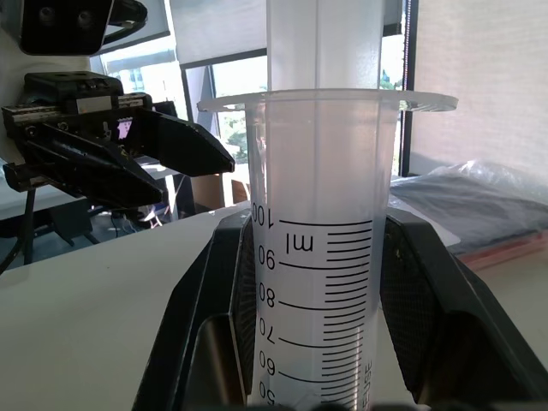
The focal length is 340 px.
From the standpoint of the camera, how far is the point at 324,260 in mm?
77

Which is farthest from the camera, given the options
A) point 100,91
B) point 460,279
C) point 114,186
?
point 100,91

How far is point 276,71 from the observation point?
0.254ft

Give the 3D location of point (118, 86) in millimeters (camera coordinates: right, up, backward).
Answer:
(-86, 68, -190)

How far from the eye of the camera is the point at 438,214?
1.434ft

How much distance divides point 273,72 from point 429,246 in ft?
0.169

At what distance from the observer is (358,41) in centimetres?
7.3

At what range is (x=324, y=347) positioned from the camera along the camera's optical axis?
8.2 centimetres

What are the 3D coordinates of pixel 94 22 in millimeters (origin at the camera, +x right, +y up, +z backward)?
(-89, 93, -170)

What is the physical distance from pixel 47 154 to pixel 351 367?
15.7 centimetres

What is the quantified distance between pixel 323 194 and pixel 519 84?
89.8cm

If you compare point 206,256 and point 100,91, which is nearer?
point 206,256

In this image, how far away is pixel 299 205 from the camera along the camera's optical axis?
7.5cm

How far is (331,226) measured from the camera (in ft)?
0.245

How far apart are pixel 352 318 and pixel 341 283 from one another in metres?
0.011

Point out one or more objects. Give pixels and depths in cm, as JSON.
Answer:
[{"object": "syringe", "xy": [318, 257], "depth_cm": 7.6}]

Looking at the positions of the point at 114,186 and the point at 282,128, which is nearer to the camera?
the point at 282,128

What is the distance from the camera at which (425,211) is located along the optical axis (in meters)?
0.447
